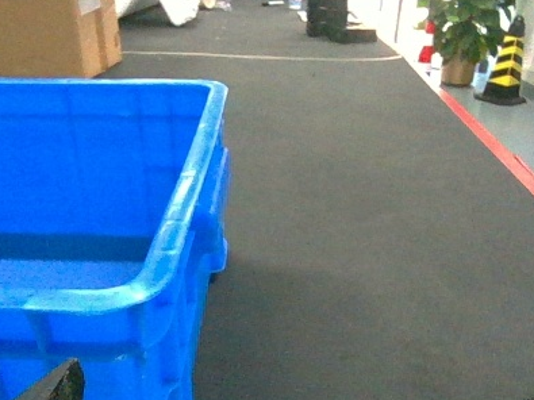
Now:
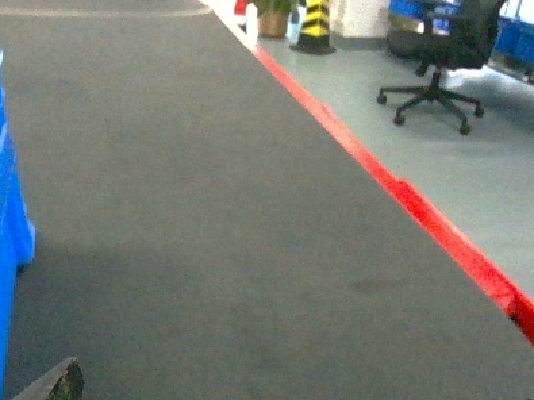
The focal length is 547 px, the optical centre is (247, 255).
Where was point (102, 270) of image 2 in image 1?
[283, 289]
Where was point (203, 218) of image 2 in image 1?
[382, 253]
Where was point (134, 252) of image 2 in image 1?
[314, 276]
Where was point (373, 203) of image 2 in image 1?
out of view
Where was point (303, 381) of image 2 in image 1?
out of view
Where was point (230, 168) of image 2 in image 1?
[412, 208]
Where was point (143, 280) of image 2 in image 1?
[321, 303]
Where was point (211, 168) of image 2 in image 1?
[393, 206]
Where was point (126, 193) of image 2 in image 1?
[309, 222]
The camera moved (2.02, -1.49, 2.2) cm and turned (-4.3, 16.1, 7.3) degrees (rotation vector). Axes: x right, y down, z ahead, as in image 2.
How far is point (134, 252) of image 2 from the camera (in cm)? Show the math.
Same point in image 1: (314, 276)
Lens distortion: small
With the camera's turn undone = (314, 276) rotated by (4.3, -16.1, -7.3) degrees = (159, 236)
Parallax in x = 159 - 134 = 25 px
Pixels from centre = 159 - 247 = -88 px
Depth = (focal length · move right - pixels from centre · move ahead) / parallax = (547 · 2.02 - (-88) · 2.2) / 25 = (1104.94 - (-193.6)) / 25 = 1298.54 / 25 = 51.9 cm
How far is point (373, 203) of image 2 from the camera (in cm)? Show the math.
Same point in image 1: out of view, so can't triangulate
Depth by eye ≈ 63.1 cm
